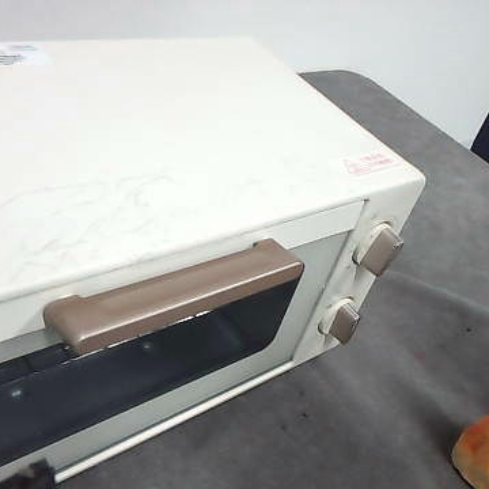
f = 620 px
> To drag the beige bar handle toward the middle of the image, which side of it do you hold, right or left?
right
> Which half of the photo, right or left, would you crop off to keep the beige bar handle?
right
